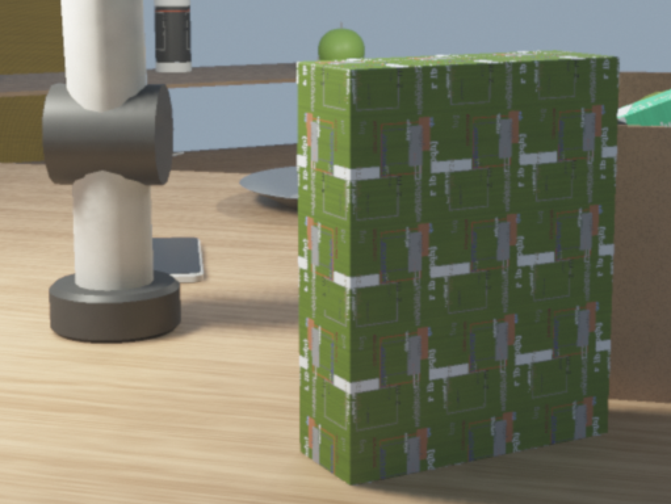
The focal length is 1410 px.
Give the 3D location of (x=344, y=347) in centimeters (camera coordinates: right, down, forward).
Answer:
(0.5, 4.9, 72.7)

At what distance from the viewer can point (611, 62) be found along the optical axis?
0.77 meters

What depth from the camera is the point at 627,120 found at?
881 mm

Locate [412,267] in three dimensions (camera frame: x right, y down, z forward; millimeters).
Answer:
(40, 8, 731)

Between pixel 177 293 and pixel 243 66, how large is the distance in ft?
4.69

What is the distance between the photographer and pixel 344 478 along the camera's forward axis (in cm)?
74.2

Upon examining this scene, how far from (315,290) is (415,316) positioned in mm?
55

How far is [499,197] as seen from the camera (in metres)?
0.75

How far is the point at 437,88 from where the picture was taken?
718 millimetres

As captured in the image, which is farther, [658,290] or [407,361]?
[658,290]

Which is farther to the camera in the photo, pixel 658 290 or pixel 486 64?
pixel 658 290

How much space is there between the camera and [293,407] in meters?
0.86

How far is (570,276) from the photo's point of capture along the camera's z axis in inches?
30.77

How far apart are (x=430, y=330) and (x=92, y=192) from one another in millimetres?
346

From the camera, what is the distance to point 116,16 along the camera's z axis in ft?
3.16

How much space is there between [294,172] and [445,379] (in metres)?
0.89
